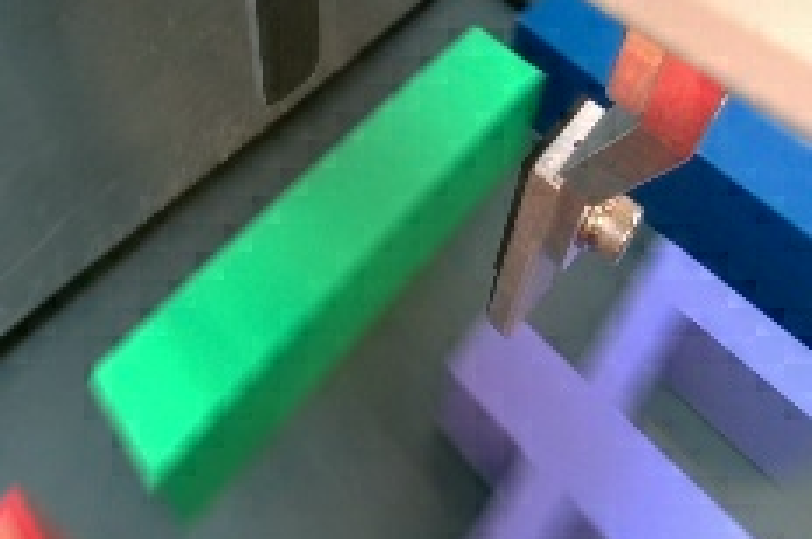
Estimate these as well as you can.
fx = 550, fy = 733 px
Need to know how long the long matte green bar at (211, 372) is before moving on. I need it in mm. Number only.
198
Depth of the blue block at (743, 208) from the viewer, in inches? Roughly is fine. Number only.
8
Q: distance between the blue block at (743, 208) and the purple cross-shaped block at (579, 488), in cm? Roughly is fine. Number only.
12
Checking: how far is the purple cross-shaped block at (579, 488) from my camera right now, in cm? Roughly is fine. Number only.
16
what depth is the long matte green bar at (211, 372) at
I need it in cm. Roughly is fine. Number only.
17
